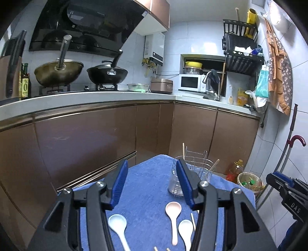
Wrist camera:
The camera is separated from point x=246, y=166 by 877 mm.
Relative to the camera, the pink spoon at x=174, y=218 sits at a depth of 283 mm.
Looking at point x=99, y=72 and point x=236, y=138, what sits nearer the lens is point x=99, y=72.
